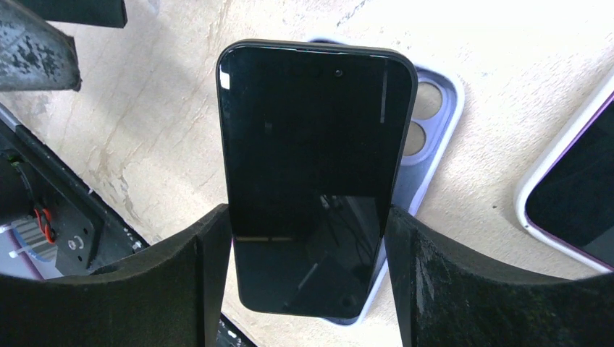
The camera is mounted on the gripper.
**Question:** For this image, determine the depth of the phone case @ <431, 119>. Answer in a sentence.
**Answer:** From where the picture was taken, the phone case @ <431, 119> is about 138 millimetres away.

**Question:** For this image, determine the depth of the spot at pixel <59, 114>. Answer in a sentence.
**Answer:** From where the picture was taken, the spot at pixel <59, 114> is about 262 millimetres away.

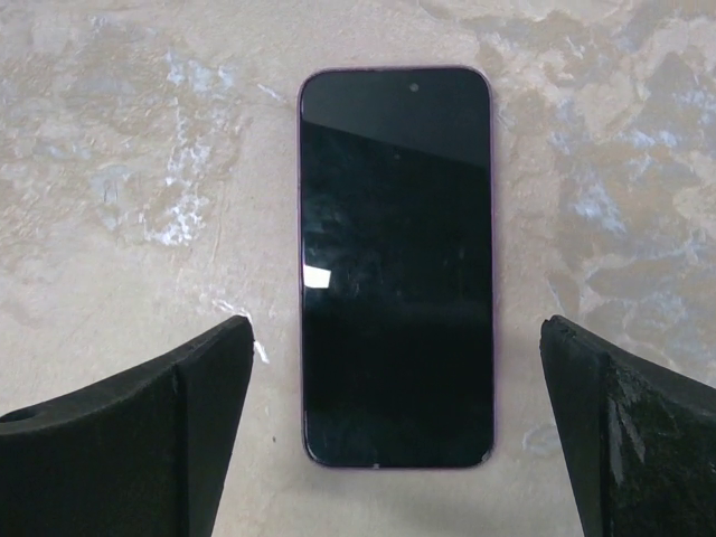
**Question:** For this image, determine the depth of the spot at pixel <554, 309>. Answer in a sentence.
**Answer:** From where the picture was taken, the spot at pixel <554, 309> is about 177 millimetres away.

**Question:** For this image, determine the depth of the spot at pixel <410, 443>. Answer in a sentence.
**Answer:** From where the picture was taken, the spot at pixel <410, 443> is about 174 millimetres away.

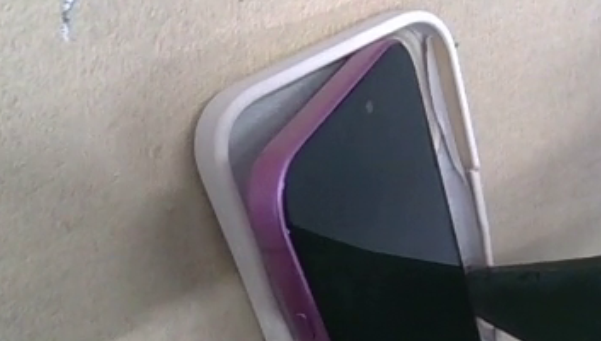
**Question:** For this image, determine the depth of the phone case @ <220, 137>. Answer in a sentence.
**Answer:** From where the picture was taken, the phone case @ <220, 137> is about 162 millimetres away.

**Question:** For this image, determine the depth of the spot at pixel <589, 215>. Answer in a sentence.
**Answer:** From where the picture was taken, the spot at pixel <589, 215> is about 269 millimetres away.

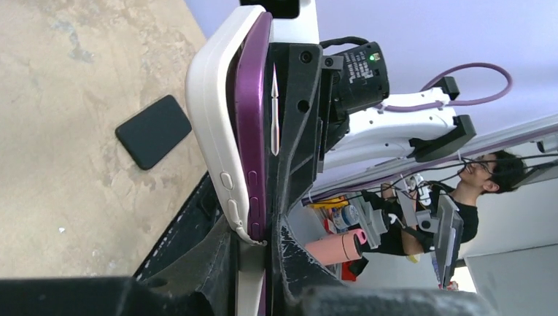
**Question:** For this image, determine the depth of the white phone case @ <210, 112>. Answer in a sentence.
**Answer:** From where the picture was taken, the white phone case @ <210, 112> is about 85 millimetres away.

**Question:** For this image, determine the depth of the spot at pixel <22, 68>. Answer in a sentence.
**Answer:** From where the picture was taken, the spot at pixel <22, 68> is about 329 millimetres away.

